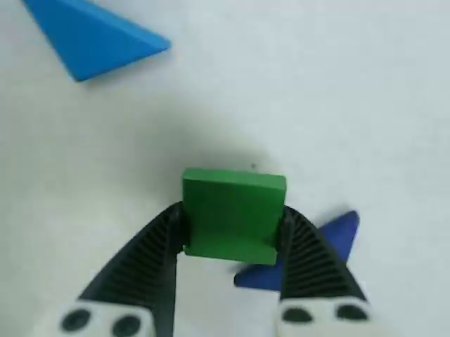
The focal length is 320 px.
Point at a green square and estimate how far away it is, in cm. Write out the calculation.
Position in the image: (233, 203)
Edges: (185, 210), (278, 221)
Apparent size = √((278 − 185)² + (221 − 210)²) = 94 px
Real size ≈ 3.4 cm
Depth = focal length × real size / apparent size = 320 × 3.4 / 94 = 11.6 cm
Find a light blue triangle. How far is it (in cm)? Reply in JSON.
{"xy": [92, 36], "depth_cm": 9.7}
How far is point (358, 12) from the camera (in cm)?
9.3
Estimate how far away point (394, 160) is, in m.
0.12
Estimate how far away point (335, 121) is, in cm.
11.1
